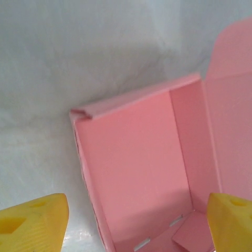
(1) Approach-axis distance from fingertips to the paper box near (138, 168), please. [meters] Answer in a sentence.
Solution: The remaining forward travel before the fingers are even with the paper box near (138, 168) is 0.091 m.
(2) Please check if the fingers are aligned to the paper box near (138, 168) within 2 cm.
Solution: Nope.
